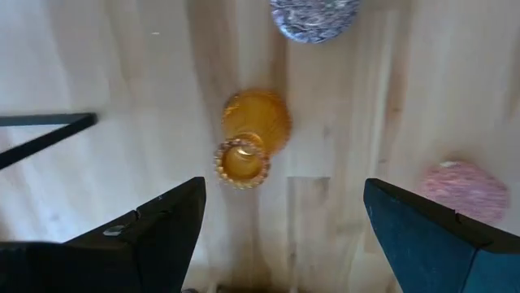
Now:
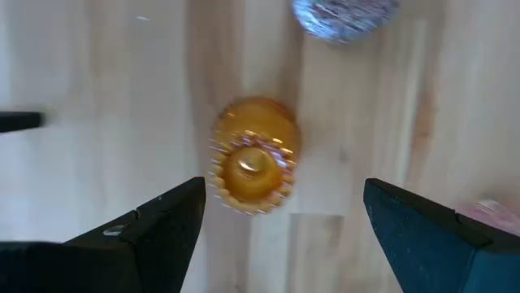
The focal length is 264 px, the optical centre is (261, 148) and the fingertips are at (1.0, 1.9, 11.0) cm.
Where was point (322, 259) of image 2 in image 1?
[315, 209]
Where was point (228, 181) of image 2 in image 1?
[227, 168]
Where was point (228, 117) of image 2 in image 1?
[233, 108]
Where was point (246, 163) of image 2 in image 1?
[241, 150]
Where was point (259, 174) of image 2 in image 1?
[251, 158]
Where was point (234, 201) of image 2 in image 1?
[232, 181]
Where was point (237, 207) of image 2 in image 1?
[235, 185]
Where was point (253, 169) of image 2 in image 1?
[248, 154]
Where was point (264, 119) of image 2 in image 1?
[258, 109]
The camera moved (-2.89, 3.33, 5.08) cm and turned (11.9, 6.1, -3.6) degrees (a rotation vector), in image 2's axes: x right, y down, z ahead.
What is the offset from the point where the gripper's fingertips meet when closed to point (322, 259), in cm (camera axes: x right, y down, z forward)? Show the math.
Same point in image 1: (315, 209)
Lens distortion: small
With the camera's turn undone = (315, 209) rotated by (-11.9, -6.1, 3.6) degrees = (283, 272)
Shift in x = 283 − 322 = -39 px
Pixels from centre = 283 − 261 = 22 px
Depth = (focal length × move right − pixels from centre × move ahead) / shift = (264 × (-2.89) − 22 × 5.08) / (-39) = (-762.96 − 111.76) / (-39) = -874.72 / (-39) = 22.4 cm
Right of the camera = (x − centre x) × depth / focal length = (322 − 261) × 22.4 / 264 = 5.2 cm
Down from the camera = (y − centre y) × depth / focal length = (259 − 148) × 22.4 / 264 = 9.4 cm
Offset = (right, down, depth) − fingertips = (5.2, 9.4, 22.4) − (1.0, 1.9, 11.0) = (4.2, 7.5, 11.4) cm
If I closed now, would that point be between the fingertips? no
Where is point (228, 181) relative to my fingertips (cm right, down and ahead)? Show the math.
Same point in image 1: (227, 168)
Lens distortion: small
With the camera's turn undone = (227, 168) rotated by (-11.9, -6.1, 3.6) degrees = (193, 223)
Shift in y = 223 − 181 = 42 px
Pixels from centre = 223 − 148 = 75 px
Depth = (focal length × move down − pixels from centre × move ahead) / shift = (264 × 3.33 − 75 × 5.08) / 42 = (879.12 − 381) / 42 = 498.12 / 42 = 11.9 cm
Right of the camera = (x − centre x) × depth / focal length = (228 − 261) × 11.9 / 264 = -1.5 cm
Down from the camera = (y − centre y) × depth / focal length = (181 − 148) × 11.9 / 264 = 1.5 cm
Offset = (right, down, depth) − fingertips = (-1.5, 1.5, 11.9) − (1.0, 1.9, 11.0) = (-2.5, -0.4, 0.9) cm
If I closed now, would that point be between the fingertips? maybe
